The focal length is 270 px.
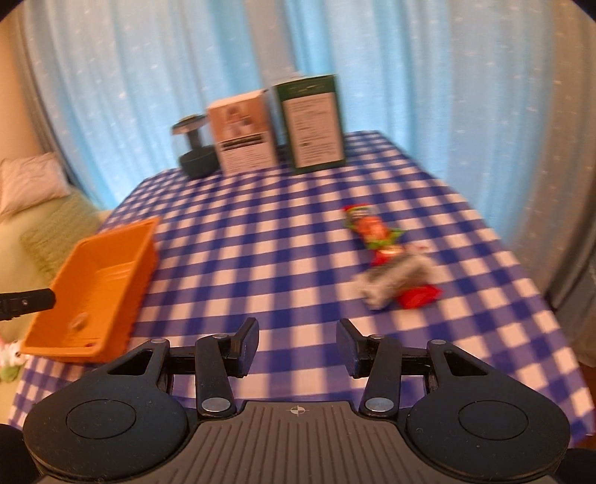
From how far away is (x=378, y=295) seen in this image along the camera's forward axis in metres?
0.286

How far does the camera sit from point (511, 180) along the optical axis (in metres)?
0.788

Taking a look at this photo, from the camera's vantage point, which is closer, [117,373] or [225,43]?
[117,373]

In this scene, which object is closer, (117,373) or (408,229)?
(117,373)

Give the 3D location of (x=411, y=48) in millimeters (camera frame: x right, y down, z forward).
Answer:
(347, -633, 614)

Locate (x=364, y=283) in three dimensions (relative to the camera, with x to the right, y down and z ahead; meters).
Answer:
(0.074, 0.028, 0.304)

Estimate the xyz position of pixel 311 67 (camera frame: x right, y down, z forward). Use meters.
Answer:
(0.048, -0.619, 0.751)

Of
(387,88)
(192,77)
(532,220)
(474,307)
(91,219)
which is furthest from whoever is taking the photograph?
(91,219)

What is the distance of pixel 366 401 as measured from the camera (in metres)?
0.059

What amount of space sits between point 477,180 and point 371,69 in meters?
0.519

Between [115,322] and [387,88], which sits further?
[387,88]

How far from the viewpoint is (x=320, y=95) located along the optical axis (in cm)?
48.9

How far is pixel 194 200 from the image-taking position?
0.609m

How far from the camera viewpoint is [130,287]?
0.333 meters

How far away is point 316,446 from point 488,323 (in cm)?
29.6

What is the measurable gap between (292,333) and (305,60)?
83.3 centimetres

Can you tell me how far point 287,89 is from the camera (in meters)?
0.477

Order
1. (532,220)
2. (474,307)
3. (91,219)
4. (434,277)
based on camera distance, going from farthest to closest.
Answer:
(91,219) > (532,220) > (434,277) > (474,307)

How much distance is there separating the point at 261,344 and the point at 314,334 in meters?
0.060

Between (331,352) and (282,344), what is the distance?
54 mm

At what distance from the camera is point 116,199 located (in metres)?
1.298

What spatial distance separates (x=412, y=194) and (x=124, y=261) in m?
0.555

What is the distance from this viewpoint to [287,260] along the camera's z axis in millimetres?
397
